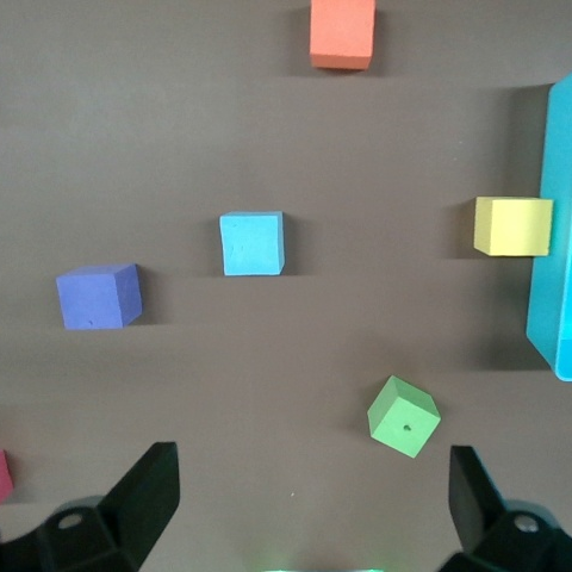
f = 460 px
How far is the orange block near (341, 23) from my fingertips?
About 410 mm
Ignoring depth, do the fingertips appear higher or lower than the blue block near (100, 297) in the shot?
Lower
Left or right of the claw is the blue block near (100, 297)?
Left
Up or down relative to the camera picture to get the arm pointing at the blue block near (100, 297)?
Up
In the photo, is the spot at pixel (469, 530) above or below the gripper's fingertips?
Below
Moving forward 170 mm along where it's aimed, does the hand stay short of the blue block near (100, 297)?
Yes
